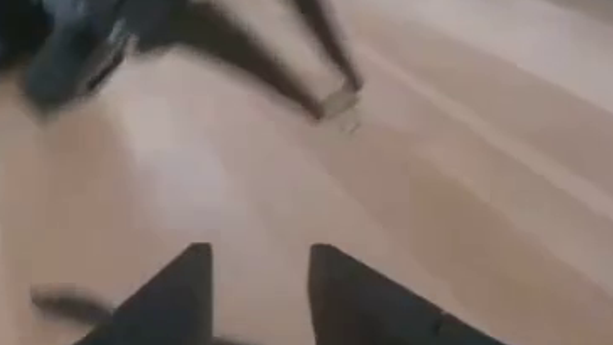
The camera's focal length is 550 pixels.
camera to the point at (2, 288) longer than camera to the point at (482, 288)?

yes

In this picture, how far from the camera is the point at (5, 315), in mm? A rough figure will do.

276

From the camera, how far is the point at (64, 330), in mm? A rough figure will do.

263

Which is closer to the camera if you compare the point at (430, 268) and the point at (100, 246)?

point at (430, 268)

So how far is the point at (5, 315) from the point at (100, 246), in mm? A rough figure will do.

63

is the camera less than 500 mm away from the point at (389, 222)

yes

